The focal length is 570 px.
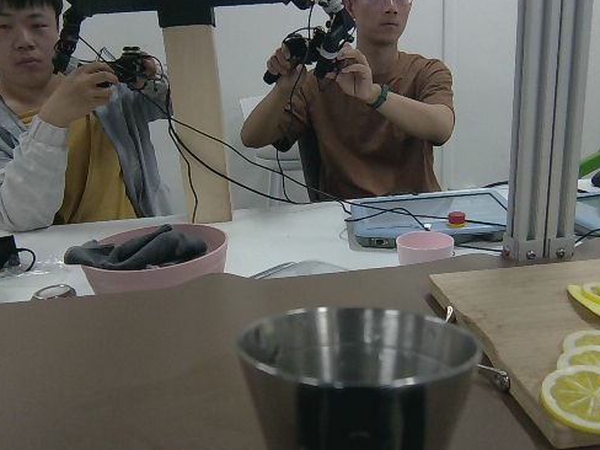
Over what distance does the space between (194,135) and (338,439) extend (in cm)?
103.0

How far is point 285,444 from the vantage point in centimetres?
19.1

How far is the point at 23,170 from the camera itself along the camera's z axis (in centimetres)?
117.5

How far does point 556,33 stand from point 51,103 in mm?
957

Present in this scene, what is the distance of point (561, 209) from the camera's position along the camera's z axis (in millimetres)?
589

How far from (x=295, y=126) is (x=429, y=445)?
147.5 centimetres

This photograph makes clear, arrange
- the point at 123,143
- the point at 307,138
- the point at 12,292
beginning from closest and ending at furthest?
1. the point at 12,292
2. the point at 123,143
3. the point at 307,138

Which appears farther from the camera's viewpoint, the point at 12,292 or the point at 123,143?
the point at 123,143

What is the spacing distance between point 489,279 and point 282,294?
200mm

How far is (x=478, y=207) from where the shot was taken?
3.532 ft

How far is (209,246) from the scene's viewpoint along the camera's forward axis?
81.4 centimetres

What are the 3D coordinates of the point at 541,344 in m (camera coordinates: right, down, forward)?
(0.176, 0.087, 0.414)

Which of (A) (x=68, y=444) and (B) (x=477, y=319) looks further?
(B) (x=477, y=319)

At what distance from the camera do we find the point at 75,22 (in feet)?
3.77

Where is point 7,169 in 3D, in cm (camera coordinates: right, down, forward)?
(-60.8, -11.6, 119.3)

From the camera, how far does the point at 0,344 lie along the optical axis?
1.660 feet

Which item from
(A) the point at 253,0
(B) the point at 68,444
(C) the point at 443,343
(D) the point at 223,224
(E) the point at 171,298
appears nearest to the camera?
(C) the point at 443,343

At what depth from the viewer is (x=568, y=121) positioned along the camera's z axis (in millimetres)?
561

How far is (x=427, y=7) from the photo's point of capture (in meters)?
2.41

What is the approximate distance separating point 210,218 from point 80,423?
829mm

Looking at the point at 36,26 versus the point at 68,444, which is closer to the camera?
the point at 68,444

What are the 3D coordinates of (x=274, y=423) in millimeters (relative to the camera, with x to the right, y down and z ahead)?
(-9, 67, 193)

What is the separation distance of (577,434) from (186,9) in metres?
1.00
